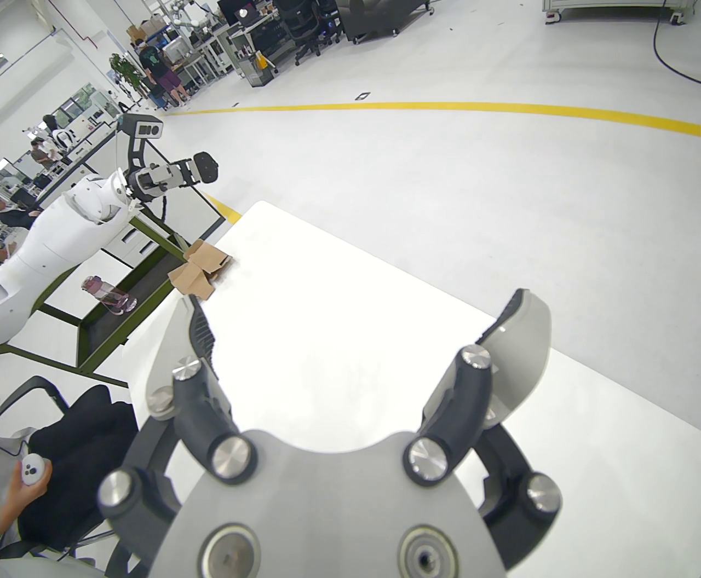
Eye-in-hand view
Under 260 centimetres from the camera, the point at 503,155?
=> Yes.
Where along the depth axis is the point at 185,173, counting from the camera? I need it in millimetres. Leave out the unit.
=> 509
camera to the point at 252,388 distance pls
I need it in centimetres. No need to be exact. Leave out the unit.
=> 47
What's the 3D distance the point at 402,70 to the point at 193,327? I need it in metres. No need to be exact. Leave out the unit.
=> 3.04
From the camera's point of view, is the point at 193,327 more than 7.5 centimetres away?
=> Yes.
